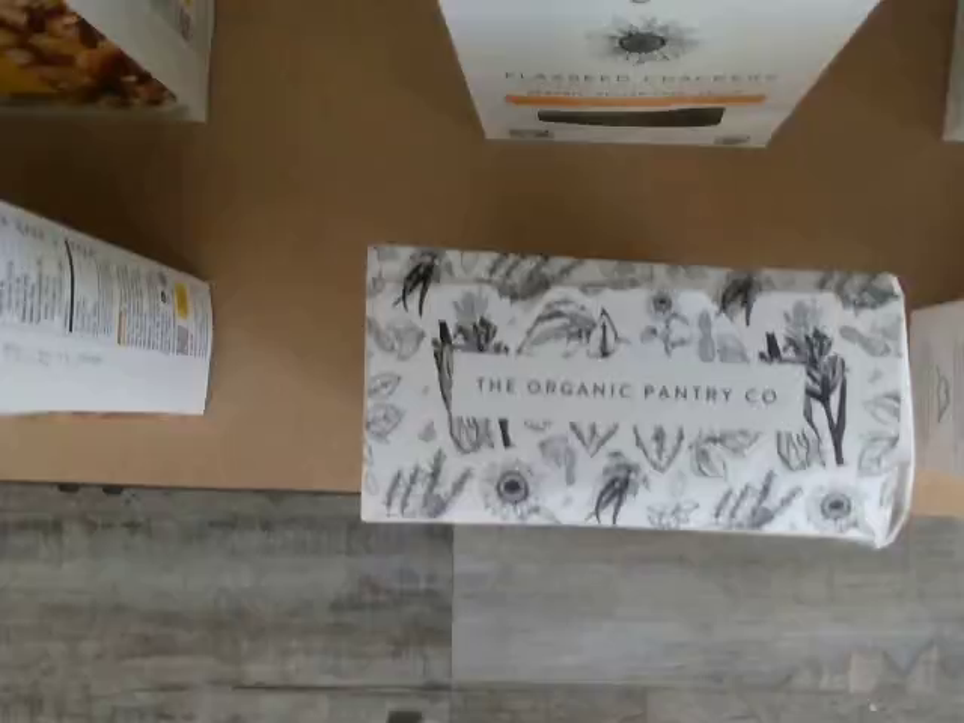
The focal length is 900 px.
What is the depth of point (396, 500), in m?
0.208
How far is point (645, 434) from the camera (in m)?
0.200
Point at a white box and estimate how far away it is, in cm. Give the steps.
Position in the image: (607, 71)
Edge pixels: (464, 73), (820, 73)
Apparent size = 820 - 464 = 356 px
True size ≈ 11.7 cm
Distance = focal length * true size / apparent size = 900 * 11.7 / 356 = 29.6 cm
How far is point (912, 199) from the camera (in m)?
0.383
